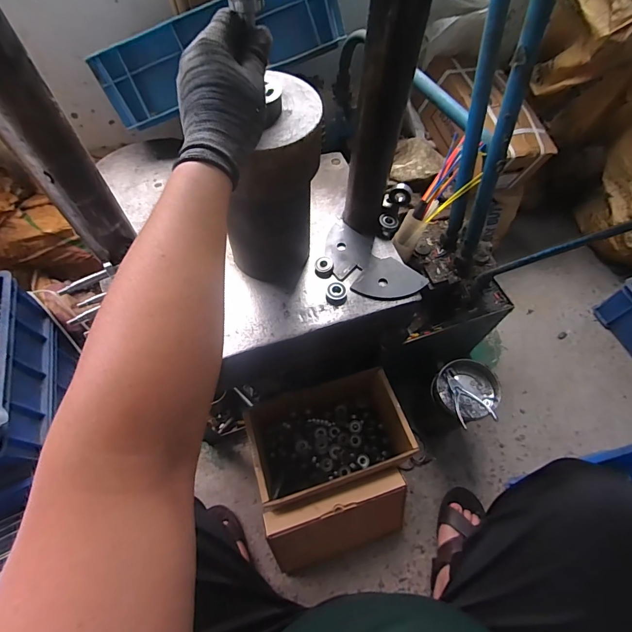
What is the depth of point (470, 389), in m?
0.756
